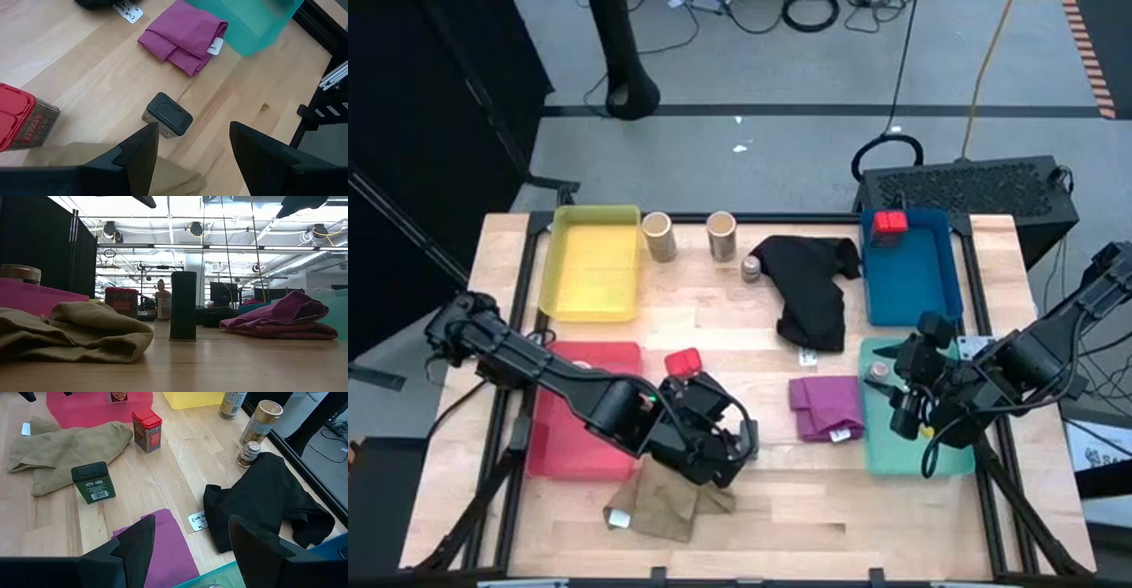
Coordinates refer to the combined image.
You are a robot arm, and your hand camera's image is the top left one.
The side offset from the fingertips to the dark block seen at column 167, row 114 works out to 2 cm to the left.
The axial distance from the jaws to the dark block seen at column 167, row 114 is 10 cm.
